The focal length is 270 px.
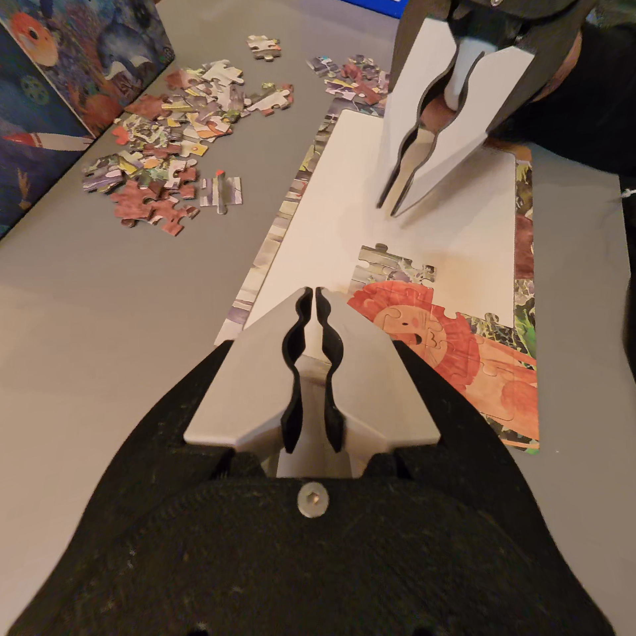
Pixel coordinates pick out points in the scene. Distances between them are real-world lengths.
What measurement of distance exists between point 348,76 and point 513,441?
395 millimetres

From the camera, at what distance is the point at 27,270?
0.616ft

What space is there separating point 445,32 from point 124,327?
26.4cm

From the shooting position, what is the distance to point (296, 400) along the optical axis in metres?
0.08

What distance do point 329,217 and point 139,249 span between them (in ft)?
0.49

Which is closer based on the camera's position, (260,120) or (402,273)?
(402,273)

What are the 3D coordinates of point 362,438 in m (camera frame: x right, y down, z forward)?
(0.011, 0.031, 0.068)

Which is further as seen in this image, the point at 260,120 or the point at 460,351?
the point at 260,120

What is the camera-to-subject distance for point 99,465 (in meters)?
0.15

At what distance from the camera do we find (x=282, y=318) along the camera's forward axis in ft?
0.35

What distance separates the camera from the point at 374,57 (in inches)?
12.98

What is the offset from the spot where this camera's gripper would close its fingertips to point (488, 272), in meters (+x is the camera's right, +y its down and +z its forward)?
(0.139, -0.023, 0.064)

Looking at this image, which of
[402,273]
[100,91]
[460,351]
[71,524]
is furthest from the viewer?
[100,91]

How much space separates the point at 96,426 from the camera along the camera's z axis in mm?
154

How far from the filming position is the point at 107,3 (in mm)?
226

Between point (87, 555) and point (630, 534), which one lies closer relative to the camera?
point (87, 555)

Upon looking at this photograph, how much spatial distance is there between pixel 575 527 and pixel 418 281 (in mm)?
172

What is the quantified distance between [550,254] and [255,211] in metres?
0.26

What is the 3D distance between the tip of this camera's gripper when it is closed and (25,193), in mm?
241

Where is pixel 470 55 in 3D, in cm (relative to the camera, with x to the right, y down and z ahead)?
(9.7, -16.6, 16.9)

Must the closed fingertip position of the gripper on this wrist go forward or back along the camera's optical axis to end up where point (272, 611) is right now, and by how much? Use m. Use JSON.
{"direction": "back", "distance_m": 0.114}

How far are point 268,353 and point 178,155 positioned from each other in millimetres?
245

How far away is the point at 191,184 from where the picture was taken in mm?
230

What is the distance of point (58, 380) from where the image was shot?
6.37 inches

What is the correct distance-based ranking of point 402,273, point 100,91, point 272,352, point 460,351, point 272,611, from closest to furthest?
point 272,611
point 272,352
point 460,351
point 402,273
point 100,91

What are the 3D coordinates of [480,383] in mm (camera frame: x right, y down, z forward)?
(110, 44, 180)

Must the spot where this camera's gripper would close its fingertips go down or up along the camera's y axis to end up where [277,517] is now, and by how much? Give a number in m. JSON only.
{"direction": "down", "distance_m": 0.050}
